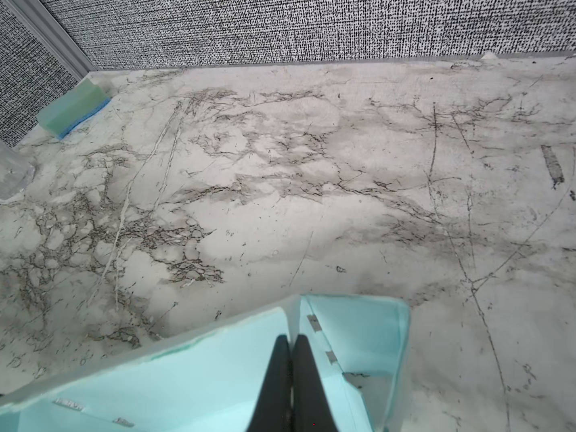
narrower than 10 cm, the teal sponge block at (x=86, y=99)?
Yes.
